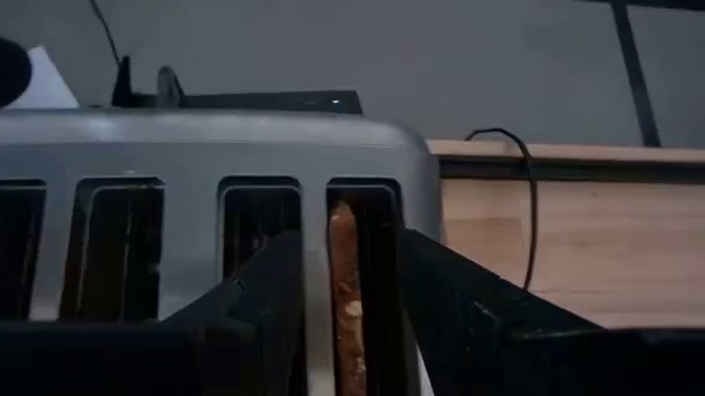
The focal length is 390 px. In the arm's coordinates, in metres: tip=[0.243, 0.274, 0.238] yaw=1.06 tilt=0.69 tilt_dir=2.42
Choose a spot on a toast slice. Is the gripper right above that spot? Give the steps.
Toast slice: pixel (345, 287)
Going straight down, the gripper lands at: (323, 270)
Error right in the picture ≈ 0.008 m
Error up in the picture ≈ -0.007 m
Picture right, in the arm's axes = (cos(yaw), sin(yaw)) = (cos(1.06), sin(1.06)) = (0.489, 0.872)
Picture up, in the arm's axes = (-sin(yaw), cos(yaw)) = (-0.872, 0.489)
Move = error right × picture right + error up × picture up = 0.008 × (0.489, 0.872) + (-0.007) × (-0.872, 0.489) = (0.010, 0.004) m
Target = tip + move = (0.243, 0.274) + (0.010, 0.004) = (0.253, 0.278) m
Length of the move = √(0.010² + 0.004²) = 0.011 m
Lined up (within 0.02 m)? 0.011 < 0.02, so yes
